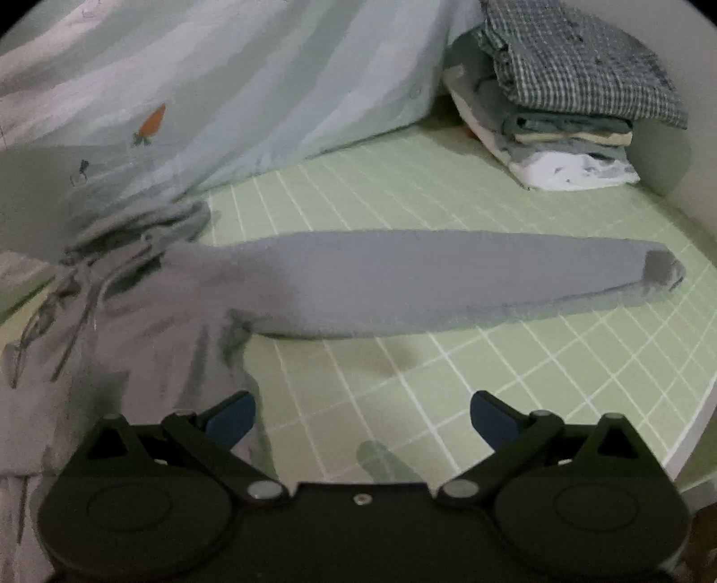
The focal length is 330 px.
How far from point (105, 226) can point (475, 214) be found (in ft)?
1.684

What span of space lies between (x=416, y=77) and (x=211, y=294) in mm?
476

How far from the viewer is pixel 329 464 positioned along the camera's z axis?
199 millimetres

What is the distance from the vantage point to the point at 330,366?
24.9 centimetres

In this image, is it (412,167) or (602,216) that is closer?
(602,216)

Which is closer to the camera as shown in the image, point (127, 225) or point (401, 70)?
point (127, 225)

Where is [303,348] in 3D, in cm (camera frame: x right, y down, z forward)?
(-4.9, 2.8, 26.1)

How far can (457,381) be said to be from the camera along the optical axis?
0.758 ft

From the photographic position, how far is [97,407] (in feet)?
0.742

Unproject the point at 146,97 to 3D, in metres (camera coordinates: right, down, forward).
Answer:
(-0.291, -0.286, 0.302)

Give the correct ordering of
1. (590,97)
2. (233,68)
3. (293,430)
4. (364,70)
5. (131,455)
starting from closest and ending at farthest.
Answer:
1. (131,455)
2. (293,430)
3. (590,97)
4. (233,68)
5. (364,70)

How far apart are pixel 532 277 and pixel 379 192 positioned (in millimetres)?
220

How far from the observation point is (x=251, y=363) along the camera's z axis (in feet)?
0.837

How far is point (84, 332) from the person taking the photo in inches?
11.18

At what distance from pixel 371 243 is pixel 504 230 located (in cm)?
15.0

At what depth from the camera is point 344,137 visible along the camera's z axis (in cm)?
50.2

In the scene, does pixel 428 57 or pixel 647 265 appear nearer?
pixel 647 265

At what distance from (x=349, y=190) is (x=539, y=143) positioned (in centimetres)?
27.3

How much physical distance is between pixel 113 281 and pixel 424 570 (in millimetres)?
417

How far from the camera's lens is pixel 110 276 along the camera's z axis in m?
0.318

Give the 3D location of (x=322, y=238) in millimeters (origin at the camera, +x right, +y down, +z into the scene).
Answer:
(-46, -80, 353)

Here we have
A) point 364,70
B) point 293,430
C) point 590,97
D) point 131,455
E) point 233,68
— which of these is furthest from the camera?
point 364,70

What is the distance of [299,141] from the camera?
482mm
